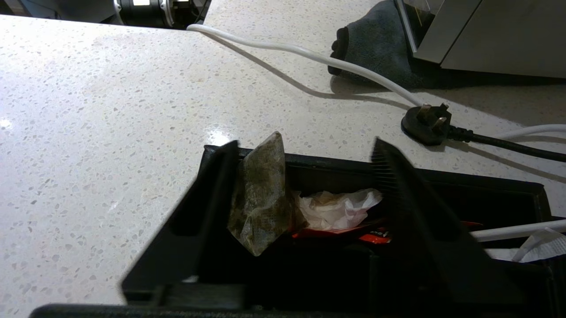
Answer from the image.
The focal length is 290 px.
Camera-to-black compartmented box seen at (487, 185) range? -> 0.133 meters.
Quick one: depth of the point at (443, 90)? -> 0.292 meters.
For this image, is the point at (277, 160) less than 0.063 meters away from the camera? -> No.
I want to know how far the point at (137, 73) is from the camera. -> 0.282 meters.
